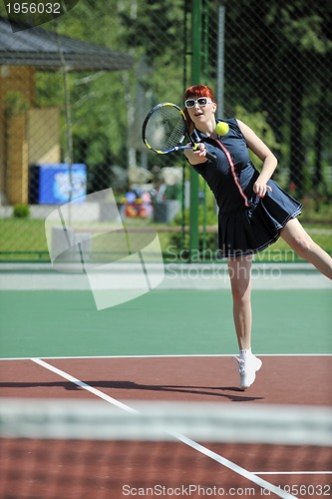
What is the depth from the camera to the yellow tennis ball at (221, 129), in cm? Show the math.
Edge pixels: (222, 121), (222, 136)
Physical size across the view ~ 8.4 cm
Size in the image = 136 - 121 = 15 px
Focal length ~ 2280 px
Depth = focal length * physical size / size in the image = 2280 * 8.4 / 15 = 1276.8 cm
